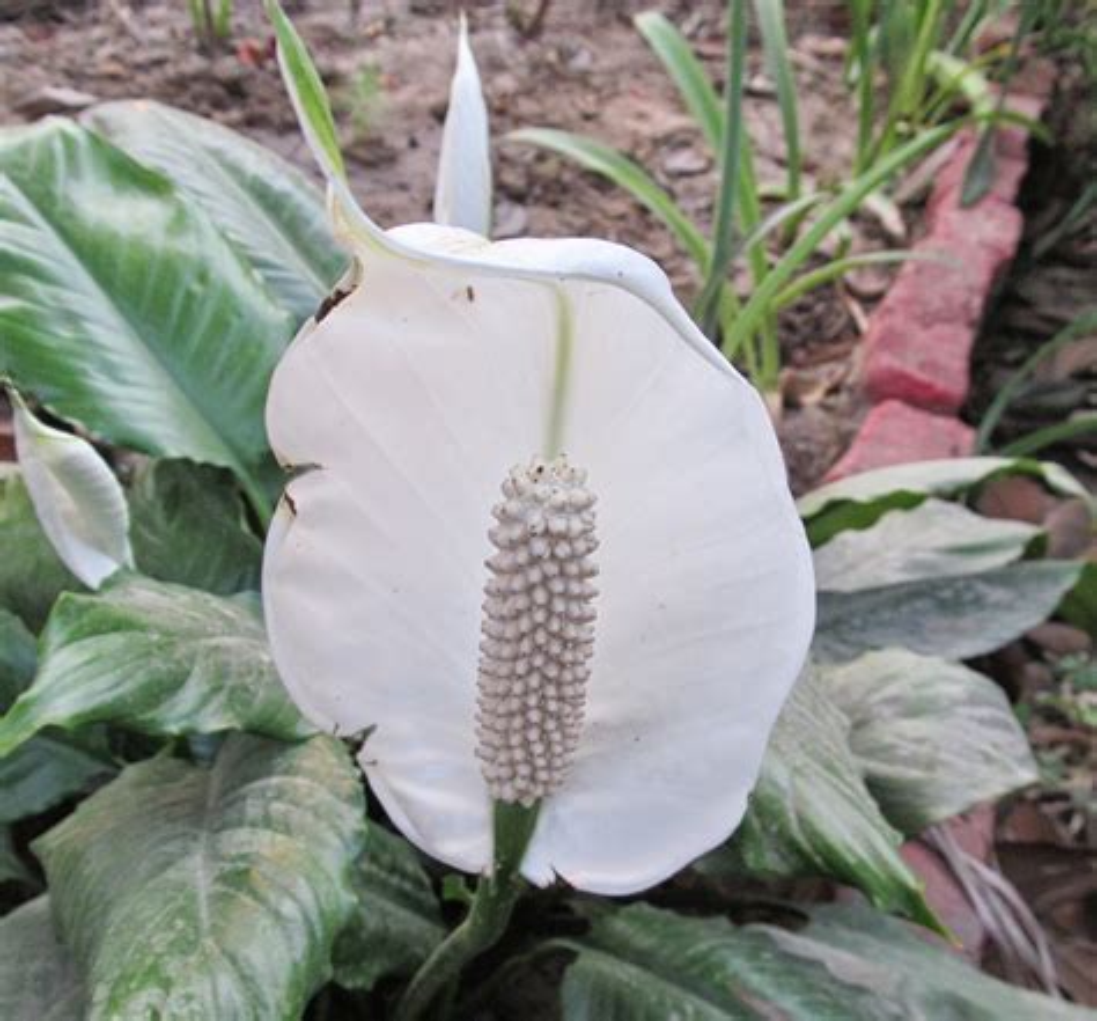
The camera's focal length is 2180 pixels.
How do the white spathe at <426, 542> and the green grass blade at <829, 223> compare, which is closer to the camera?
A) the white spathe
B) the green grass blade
A
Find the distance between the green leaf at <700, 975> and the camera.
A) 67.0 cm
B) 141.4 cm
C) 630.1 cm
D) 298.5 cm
A
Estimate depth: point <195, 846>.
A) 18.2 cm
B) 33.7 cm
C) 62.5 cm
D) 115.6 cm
C
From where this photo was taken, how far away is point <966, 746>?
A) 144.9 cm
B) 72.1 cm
B
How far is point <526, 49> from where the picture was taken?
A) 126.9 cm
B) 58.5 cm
A
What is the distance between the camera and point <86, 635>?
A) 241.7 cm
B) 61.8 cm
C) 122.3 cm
B
